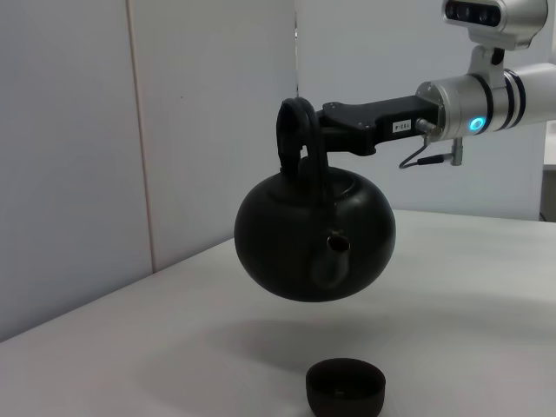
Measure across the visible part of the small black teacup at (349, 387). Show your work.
True span ≈ 4.9 cm
Opposite edges: (306, 387), (385, 387)
Span in the image = 385 − 306 = 79 px
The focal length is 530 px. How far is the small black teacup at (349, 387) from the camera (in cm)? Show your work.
Depth = focal length × true span / span in the image = 530 × 4.9 / 79 = 32.9 cm
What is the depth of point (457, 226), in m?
0.771
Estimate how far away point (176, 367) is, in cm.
41.6
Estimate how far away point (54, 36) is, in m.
0.490
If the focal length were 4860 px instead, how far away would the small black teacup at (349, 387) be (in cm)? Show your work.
Depth = focal length × true span / span in the image = 4860 × 4.9 / 79 = 301.4 cm
